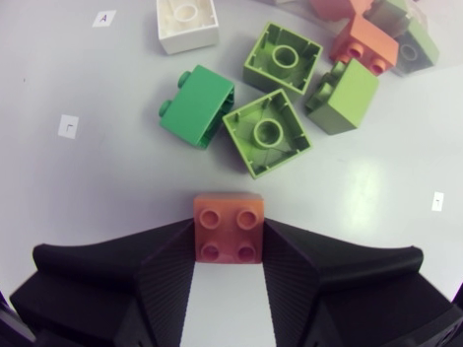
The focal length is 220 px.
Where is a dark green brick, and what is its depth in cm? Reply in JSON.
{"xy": [196, 106], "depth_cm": 9.0}
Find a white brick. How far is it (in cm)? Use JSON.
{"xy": [187, 21], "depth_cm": 10.0}
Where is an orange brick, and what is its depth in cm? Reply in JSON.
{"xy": [228, 228], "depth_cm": 9.3}
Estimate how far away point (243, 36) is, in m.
0.12
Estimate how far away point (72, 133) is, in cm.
12.2
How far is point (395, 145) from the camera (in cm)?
12.0
